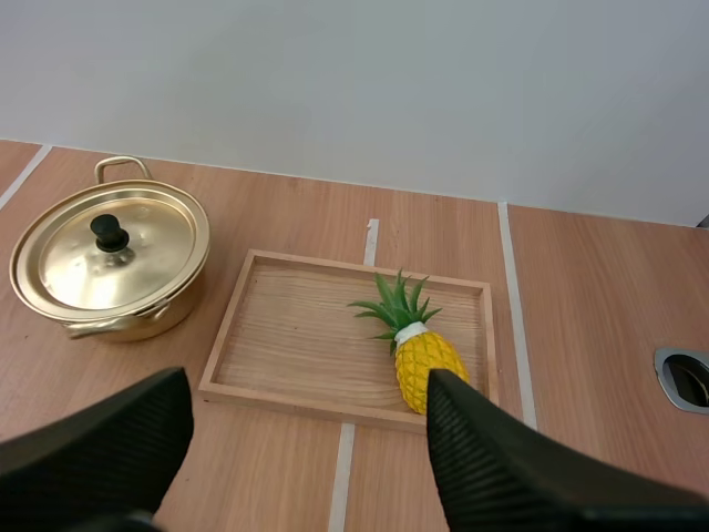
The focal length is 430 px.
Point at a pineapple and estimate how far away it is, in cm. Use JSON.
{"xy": [422, 349], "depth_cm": 35.7}
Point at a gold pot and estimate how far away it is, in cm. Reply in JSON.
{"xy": [109, 265], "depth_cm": 37.4}
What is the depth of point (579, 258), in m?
0.510
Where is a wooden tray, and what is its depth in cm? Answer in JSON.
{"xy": [291, 351], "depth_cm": 40.8}
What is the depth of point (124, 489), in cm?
8.5
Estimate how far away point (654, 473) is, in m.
0.369
